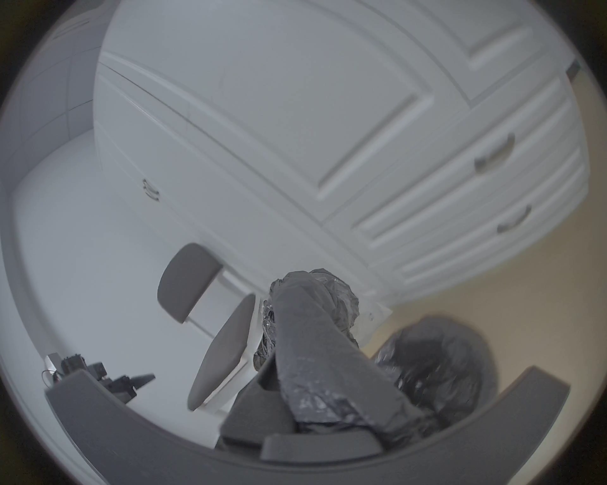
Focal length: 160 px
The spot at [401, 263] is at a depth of 40 cm.
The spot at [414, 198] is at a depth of 28 cm.
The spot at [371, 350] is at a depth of 51 cm.
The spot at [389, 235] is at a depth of 36 cm.
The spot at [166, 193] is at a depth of 51 cm.
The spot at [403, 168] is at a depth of 26 cm.
